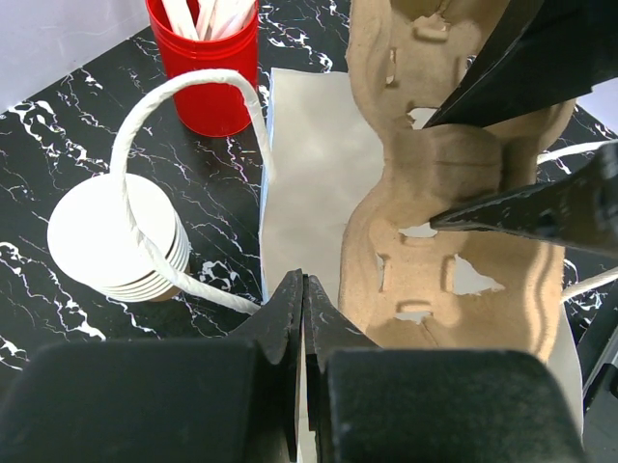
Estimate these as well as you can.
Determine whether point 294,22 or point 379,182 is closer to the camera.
Point 379,182.
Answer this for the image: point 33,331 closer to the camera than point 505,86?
No.
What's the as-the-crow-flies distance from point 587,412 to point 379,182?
0.467 meters.
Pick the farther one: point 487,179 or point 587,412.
Point 587,412.
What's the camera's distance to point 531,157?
0.166 meters.
